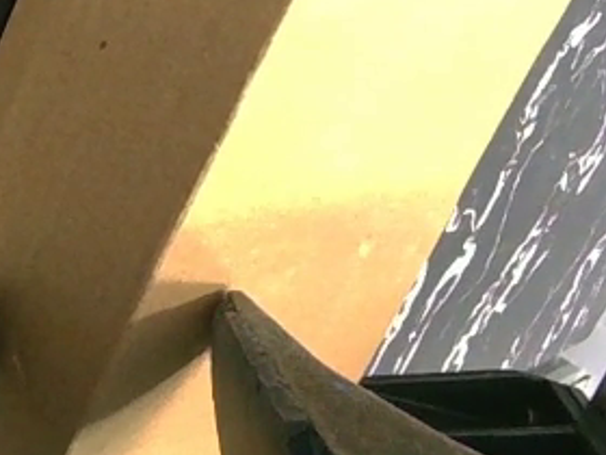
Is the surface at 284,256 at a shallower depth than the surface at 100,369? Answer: No.
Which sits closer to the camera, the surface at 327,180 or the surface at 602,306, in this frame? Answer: That would be the surface at 327,180.
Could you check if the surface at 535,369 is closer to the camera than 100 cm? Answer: Yes.
